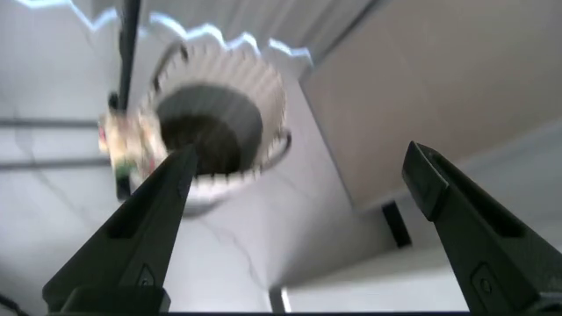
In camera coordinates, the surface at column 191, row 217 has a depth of one hundred centimetres.
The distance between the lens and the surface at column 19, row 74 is ninety centimetres.
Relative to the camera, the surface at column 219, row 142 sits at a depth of one hundred eight centimetres.
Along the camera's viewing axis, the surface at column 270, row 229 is one hundred fifteen centimetres out.
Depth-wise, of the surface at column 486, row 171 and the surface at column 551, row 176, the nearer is the surface at column 551, row 176.
